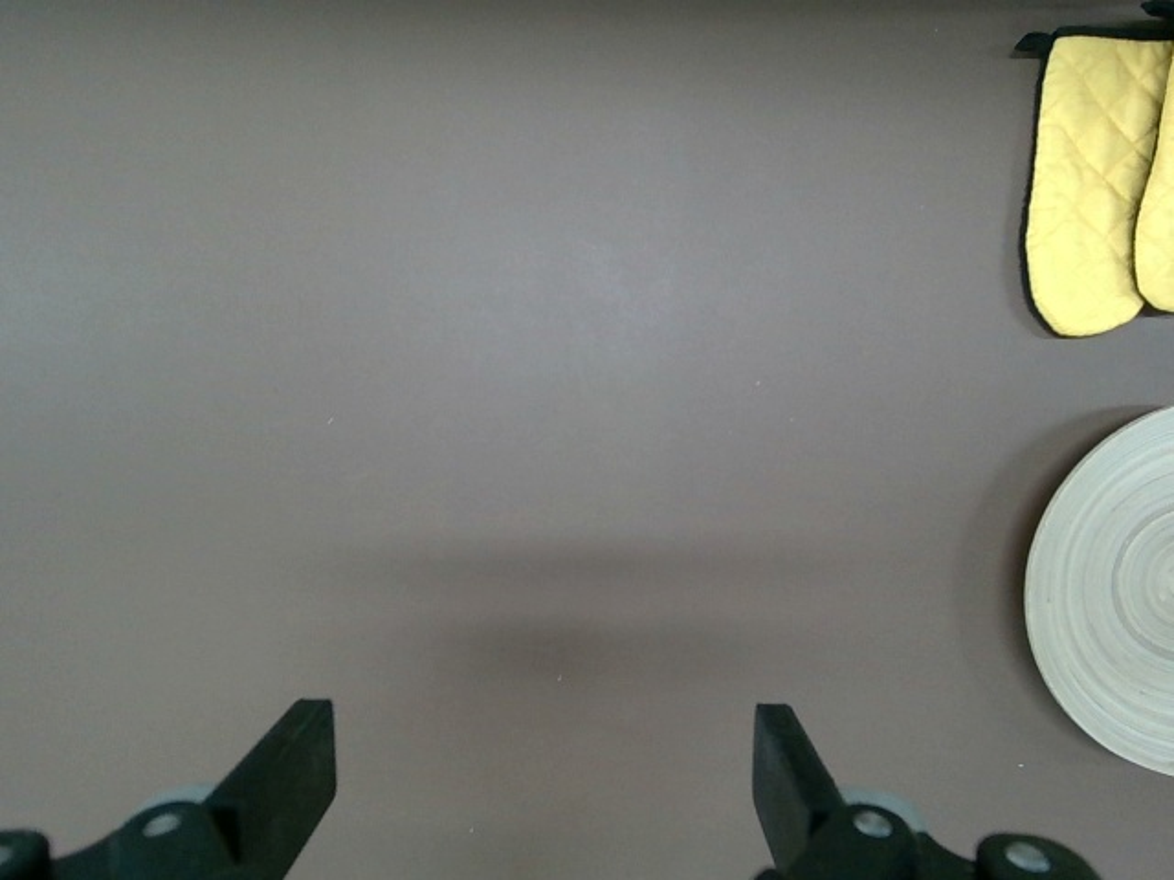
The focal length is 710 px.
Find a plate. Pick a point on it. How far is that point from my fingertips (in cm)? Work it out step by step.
Where the fingertips would meet: at (548, 716), depth ≈ 16.4 cm
Plate: at (1097, 596), depth ≈ 55.1 cm
Ahead = object depth - fingertip depth = 55.1 - 16.4 = 38.7 cm
Right of the fingertips ≈ 40.6 cm
Down from the fingertips ≈ 5.4 cm
Distance = sqrt(ahead^2 + right^2 + down^2) = sqrt(38.7^2 + 40.6^2 + 5.4^2) = 56.3 cm
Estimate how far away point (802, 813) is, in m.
0.114
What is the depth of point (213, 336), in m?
0.561
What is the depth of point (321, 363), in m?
0.562
